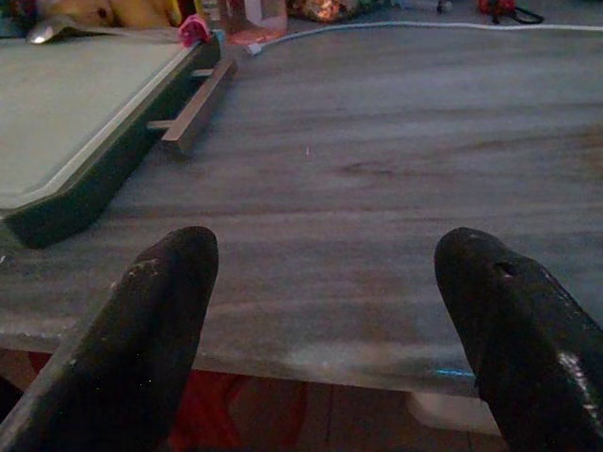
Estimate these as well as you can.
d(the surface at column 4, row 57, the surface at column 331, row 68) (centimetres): 29.8
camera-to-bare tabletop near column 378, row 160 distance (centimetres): 22.6
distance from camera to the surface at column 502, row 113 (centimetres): 26.2
